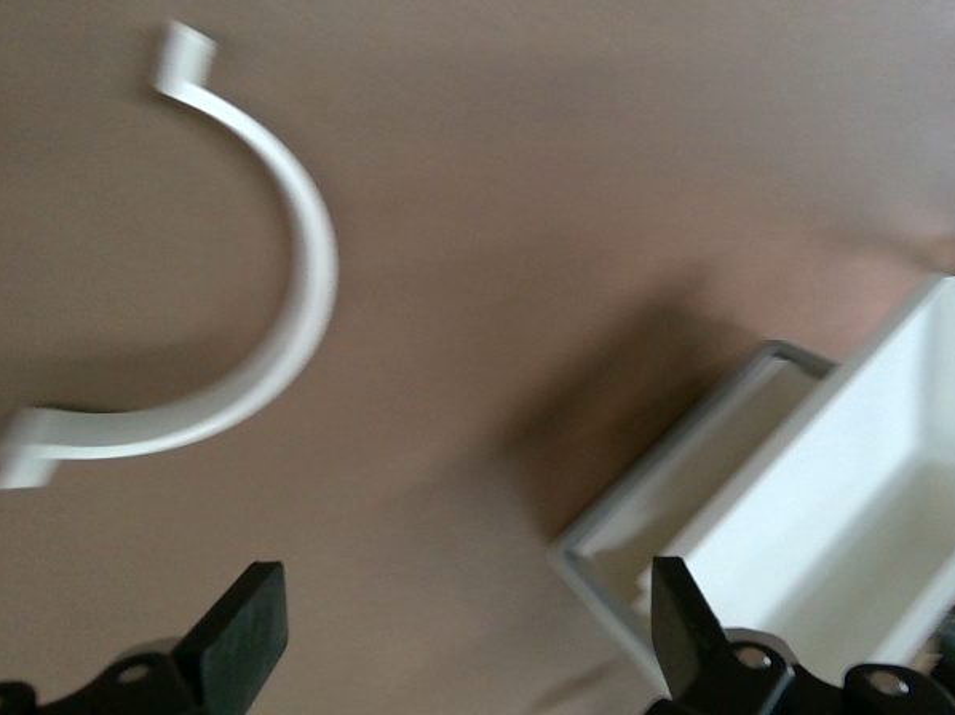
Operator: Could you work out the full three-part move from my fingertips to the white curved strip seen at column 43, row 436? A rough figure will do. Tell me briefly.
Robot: Roughly 18cm left, 1cm up and 9cm forward.
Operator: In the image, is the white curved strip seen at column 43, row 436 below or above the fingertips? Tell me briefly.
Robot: In the image, the white curved strip seen at column 43, row 436 is above the fingertips.
